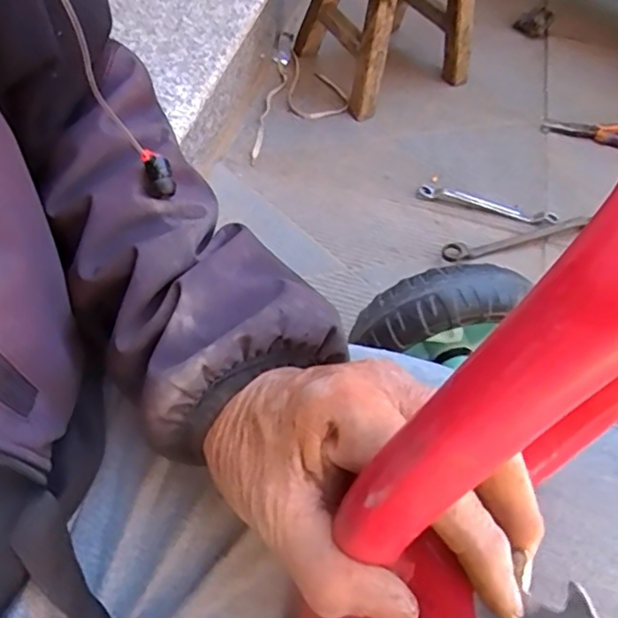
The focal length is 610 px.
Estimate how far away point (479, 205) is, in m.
0.885
